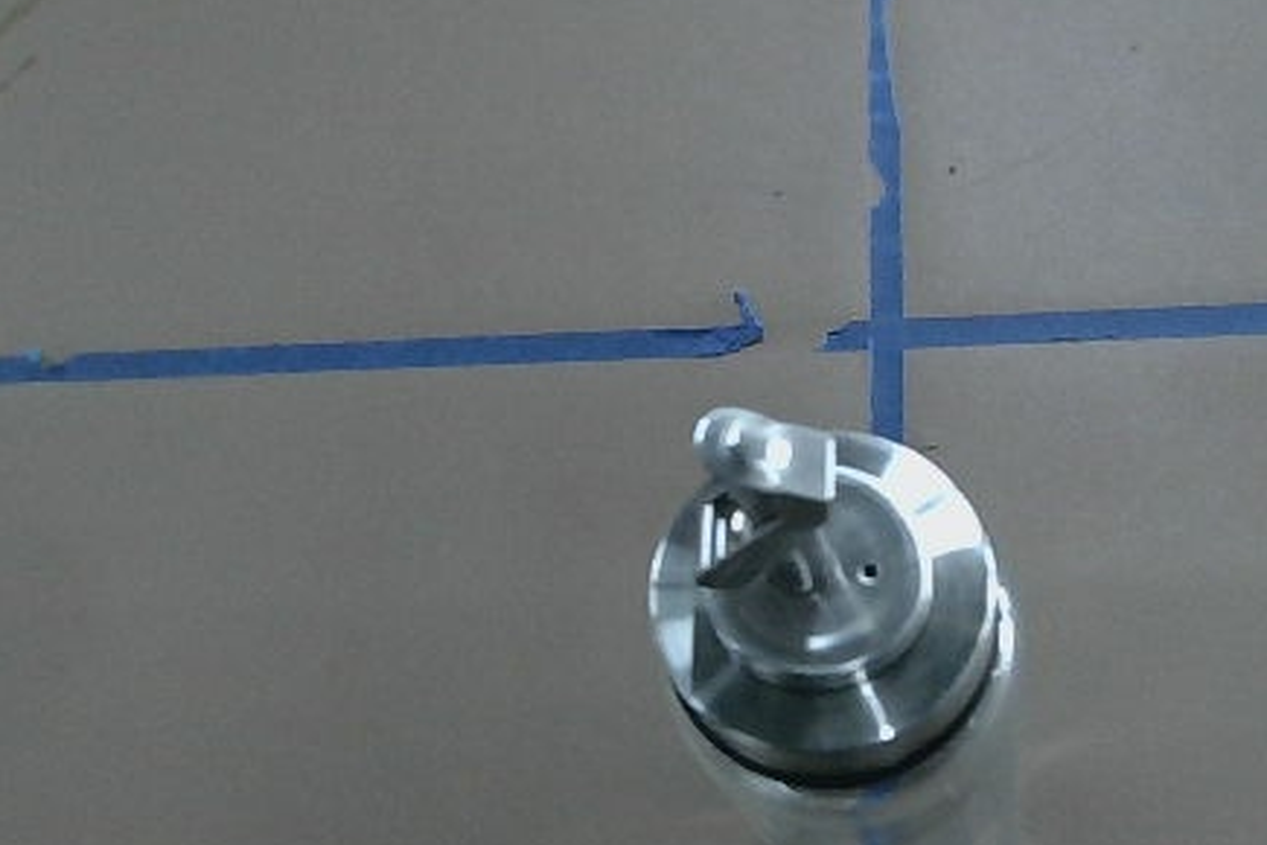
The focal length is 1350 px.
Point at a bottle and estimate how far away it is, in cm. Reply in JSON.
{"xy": [828, 601], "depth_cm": 18.9}
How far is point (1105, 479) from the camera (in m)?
0.377
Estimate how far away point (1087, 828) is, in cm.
34.2
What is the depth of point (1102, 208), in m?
0.410
